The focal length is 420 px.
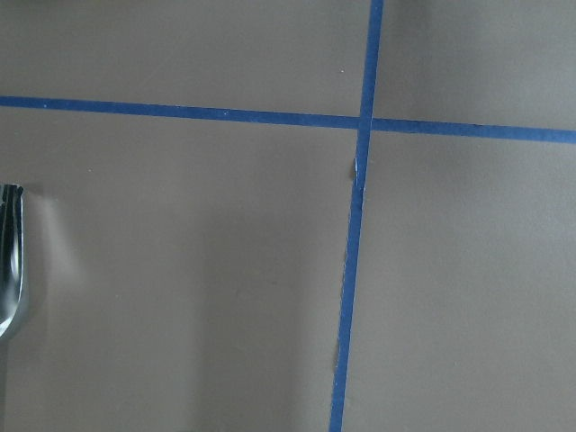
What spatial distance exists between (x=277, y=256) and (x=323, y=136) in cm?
10.8

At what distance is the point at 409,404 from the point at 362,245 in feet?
0.439

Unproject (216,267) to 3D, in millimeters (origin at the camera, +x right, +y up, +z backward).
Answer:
(-62, -46, -358)

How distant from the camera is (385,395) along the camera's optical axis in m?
0.338

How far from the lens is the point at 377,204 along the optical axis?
340 mm

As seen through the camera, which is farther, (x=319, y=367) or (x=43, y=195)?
(x=43, y=195)

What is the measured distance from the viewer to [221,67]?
0.358 meters

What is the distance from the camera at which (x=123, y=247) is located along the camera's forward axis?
369 mm

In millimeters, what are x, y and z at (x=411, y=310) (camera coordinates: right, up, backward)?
(99, -77, -336)

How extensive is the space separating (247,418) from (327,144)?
9.50 inches

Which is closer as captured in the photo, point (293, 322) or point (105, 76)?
point (293, 322)

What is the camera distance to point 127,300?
36.8 centimetres

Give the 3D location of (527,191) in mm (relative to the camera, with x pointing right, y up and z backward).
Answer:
(187, 18, -325)

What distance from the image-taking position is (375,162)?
0.341m

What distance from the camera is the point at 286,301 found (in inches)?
13.76

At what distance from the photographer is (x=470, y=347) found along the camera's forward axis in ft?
1.083

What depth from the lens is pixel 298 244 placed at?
1.144ft

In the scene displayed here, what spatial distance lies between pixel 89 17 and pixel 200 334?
0.300 metres

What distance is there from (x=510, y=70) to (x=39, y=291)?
446mm

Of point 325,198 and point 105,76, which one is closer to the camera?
point 325,198

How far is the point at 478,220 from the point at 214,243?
217 millimetres
